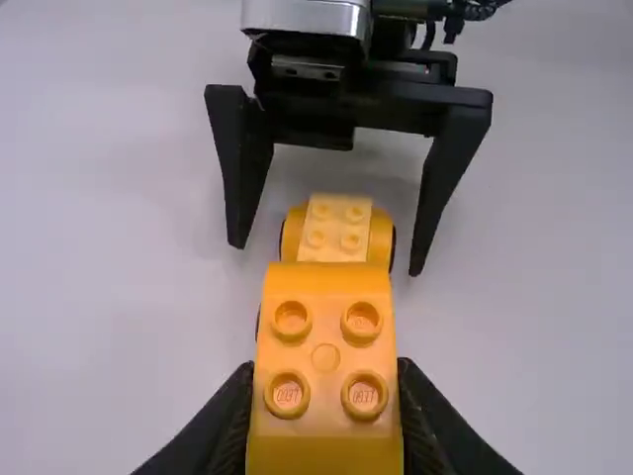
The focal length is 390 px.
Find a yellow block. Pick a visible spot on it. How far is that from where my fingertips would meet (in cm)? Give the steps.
Where the fingertips would meet: pixel (326, 381), depth: about 9.5 cm
Yellow block: pixel (326, 408), depth: about 8.2 cm
Forward = object depth - fingertip depth = 8.2 - 9.5 = -1.3 cm
Right of the fingertips: about 0.0 cm
Down from the fingertips: about 0.1 cm
Straight-line distance = sqrt(forward^2 + right^2 + down^2) = sqrt((-1.3)^2 + 0.0^2 + 0.1^2) = 1.3 cm
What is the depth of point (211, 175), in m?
0.259
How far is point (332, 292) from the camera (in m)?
0.096
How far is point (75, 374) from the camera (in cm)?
18.8
